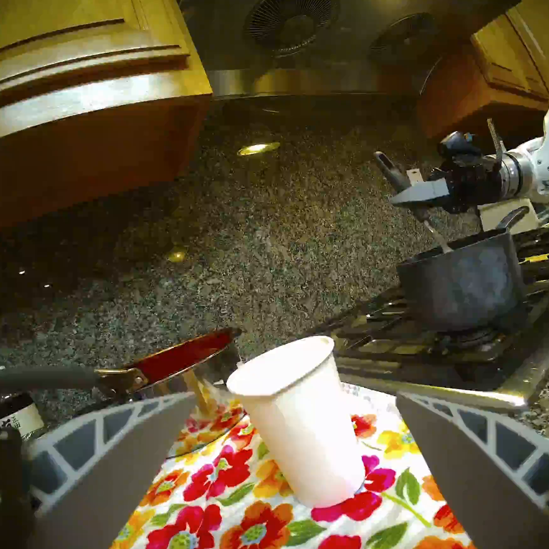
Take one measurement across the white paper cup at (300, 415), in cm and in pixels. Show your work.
True span ≈ 12.8 cm
Endpoints: (274, 348), (335, 504)
Apparent span = √((335 − 274)² + (504 − 348)²) = 168 px
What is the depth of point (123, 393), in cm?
34.8
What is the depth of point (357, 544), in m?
0.170
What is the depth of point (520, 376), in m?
0.261
